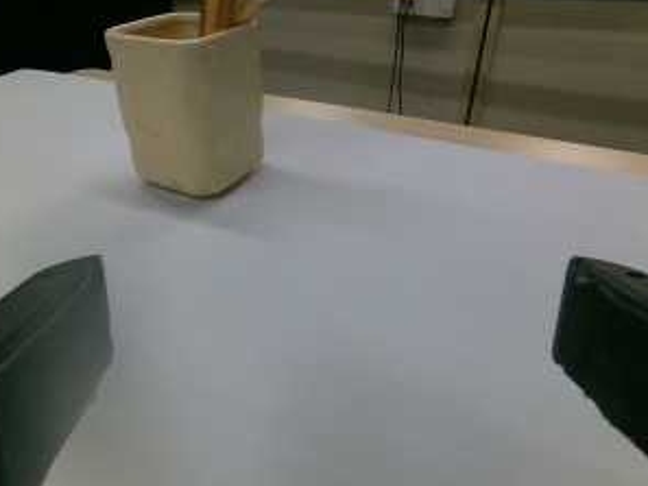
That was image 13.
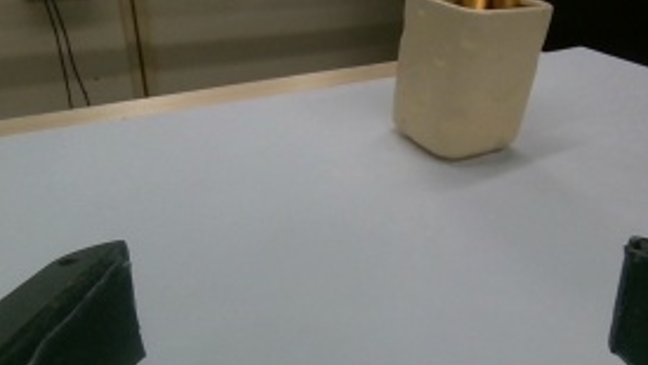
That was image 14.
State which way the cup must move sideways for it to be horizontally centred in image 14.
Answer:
Left
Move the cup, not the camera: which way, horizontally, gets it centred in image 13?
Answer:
Right
